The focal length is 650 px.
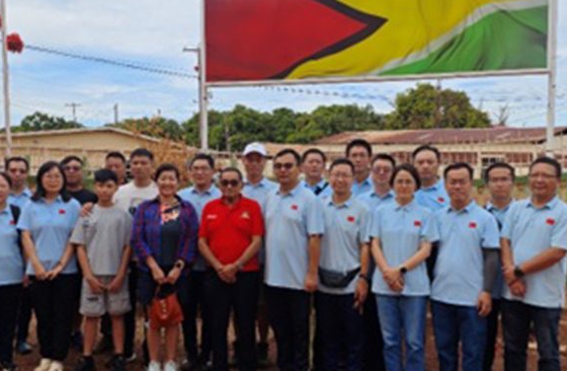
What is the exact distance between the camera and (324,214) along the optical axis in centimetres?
445

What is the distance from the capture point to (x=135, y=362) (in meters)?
5.25

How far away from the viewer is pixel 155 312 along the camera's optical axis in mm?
4628

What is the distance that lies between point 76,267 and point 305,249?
176 centimetres

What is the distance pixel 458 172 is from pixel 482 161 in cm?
667

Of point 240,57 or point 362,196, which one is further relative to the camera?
point 240,57

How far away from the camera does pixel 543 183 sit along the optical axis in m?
3.93

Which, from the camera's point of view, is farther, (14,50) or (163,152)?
(14,50)

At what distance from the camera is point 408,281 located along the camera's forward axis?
165 inches

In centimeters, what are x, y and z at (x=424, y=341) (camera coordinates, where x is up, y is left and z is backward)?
(-102, -92, -433)

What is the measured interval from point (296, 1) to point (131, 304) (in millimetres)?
4776

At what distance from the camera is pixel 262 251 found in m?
4.68

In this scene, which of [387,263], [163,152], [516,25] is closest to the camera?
[387,263]

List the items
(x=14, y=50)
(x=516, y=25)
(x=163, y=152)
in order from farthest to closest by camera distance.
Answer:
(x=14, y=50) → (x=163, y=152) → (x=516, y=25)

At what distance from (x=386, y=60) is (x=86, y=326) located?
4915 mm

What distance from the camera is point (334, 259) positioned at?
14.5ft

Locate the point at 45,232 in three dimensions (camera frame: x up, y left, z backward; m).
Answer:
(-0.34, 1.75, -4.79)

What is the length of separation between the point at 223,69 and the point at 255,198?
4.03 meters

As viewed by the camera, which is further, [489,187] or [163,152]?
[163,152]

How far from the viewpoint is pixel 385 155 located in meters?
4.72

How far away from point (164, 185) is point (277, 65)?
418 centimetres

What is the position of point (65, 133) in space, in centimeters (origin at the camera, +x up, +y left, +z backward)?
(255, 1069, -3185)

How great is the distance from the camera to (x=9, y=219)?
16.1 feet
